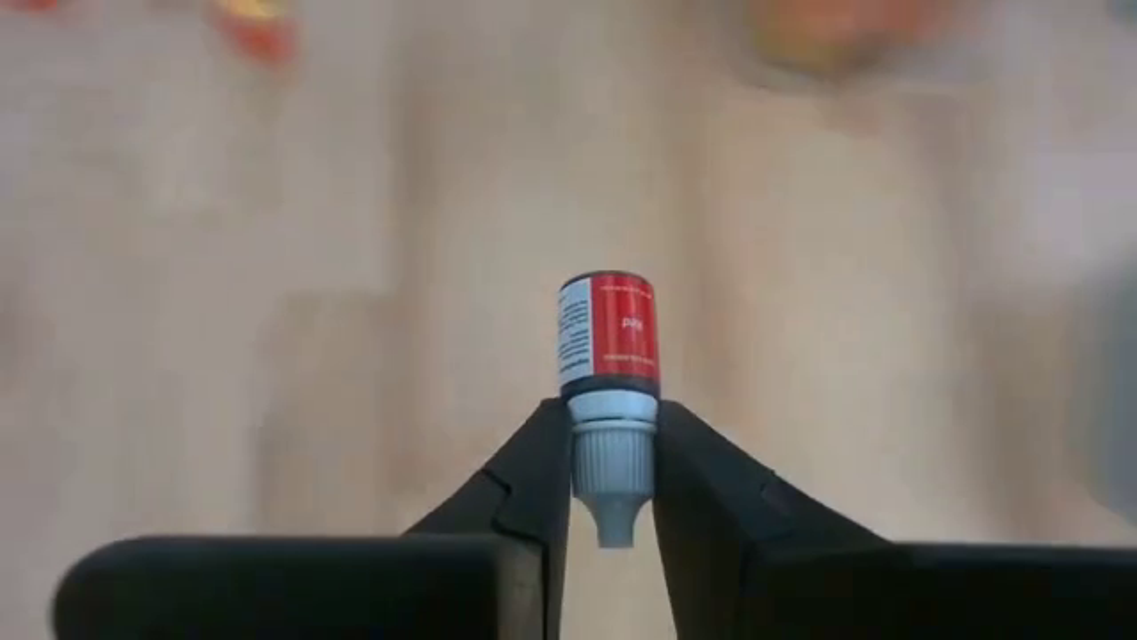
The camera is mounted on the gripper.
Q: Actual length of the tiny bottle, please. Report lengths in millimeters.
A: Approx. 47 mm
